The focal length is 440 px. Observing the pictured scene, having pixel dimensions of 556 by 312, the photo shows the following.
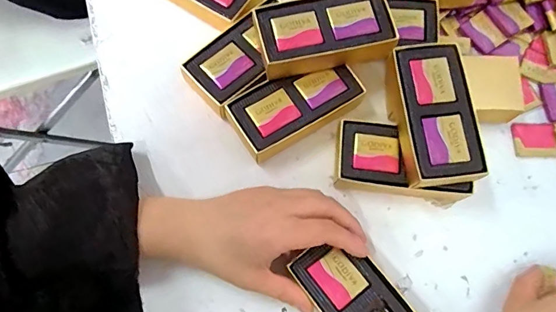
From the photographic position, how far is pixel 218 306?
0.357m

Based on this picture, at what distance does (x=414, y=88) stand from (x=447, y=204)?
0.364 feet

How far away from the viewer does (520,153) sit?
1.334ft

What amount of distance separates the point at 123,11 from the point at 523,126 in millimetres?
406

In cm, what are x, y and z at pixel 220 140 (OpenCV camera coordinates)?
(-5.3, -1.4, 40.8)

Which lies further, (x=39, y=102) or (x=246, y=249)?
(x=39, y=102)

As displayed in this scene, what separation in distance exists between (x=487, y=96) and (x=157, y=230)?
0.992 ft

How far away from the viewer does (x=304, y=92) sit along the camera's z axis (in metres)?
0.387

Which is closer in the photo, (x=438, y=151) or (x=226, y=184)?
(x=438, y=151)

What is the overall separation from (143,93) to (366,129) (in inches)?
8.30

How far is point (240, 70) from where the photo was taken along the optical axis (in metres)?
0.389

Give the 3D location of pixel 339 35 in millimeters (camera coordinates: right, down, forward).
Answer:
(52, -102, 370)

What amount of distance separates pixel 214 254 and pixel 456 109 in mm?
222

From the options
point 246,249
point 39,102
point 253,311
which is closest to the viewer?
point 246,249

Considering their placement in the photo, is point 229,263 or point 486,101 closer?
point 229,263

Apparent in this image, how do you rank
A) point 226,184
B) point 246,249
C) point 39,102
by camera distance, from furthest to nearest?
point 39,102, point 226,184, point 246,249

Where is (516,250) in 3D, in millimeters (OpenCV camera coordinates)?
(209, 83, 383)

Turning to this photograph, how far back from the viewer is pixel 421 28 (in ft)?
1.343

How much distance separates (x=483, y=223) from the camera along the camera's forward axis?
0.388m

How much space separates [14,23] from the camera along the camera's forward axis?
80.0 cm

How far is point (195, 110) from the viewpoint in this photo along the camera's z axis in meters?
0.414

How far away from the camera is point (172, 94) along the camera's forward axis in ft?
1.363

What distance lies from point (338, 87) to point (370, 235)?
5.21 inches
